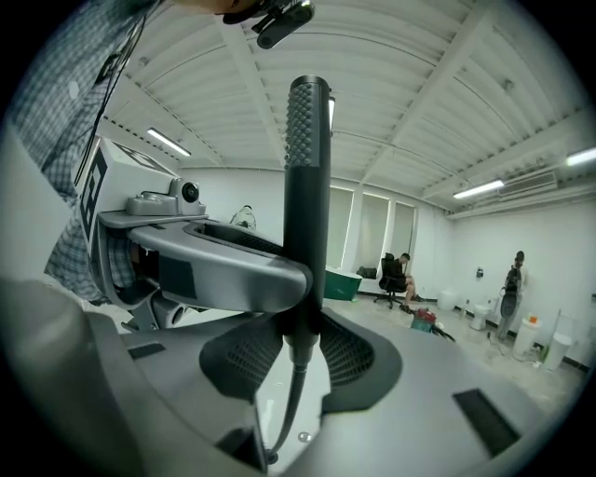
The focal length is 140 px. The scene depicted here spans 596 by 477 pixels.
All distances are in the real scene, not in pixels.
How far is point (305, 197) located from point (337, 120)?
7.966 feet

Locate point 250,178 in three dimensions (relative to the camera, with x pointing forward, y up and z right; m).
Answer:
(3.530, 1.598, -1.391)

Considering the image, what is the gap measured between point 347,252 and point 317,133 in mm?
3551

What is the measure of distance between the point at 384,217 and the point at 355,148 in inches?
76.95

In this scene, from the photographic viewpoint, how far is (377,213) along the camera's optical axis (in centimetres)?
336.6

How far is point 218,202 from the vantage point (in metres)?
3.562

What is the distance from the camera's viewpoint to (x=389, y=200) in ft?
10.898

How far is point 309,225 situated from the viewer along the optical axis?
9.4 cm

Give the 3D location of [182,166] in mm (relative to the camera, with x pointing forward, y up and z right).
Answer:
(3530, 2353, -3953)

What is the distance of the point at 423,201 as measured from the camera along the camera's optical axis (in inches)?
125.29

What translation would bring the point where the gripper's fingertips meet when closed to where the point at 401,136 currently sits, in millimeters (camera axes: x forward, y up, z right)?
(1366, 1476, 1429)

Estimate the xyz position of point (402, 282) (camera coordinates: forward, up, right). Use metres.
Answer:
(2.555, -0.982, 2.183)

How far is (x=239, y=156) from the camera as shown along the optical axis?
3.172 metres

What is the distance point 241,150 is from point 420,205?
492.4 centimetres

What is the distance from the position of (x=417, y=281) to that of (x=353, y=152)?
12.164ft

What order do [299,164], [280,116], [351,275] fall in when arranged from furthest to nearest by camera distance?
1. [351,275]
2. [280,116]
3. [299,164]

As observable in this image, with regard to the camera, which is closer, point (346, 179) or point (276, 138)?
point (276, 138)

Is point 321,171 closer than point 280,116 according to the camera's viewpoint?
Yes

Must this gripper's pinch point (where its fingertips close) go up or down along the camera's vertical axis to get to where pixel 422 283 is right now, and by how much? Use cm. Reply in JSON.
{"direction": "down", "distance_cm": 125.3}

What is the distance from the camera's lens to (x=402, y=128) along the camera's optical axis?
1.331 meters

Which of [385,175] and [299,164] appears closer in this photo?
[299,164]

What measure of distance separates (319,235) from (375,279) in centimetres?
378.3

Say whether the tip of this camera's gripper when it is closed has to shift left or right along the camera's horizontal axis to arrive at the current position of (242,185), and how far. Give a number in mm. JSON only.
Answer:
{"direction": "left", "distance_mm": 1590}

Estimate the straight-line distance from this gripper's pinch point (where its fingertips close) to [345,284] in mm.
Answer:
2885

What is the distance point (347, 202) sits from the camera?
3437mm

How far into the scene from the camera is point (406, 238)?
328.9cm

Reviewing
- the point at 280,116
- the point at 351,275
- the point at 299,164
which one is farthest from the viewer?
the point at 351,275
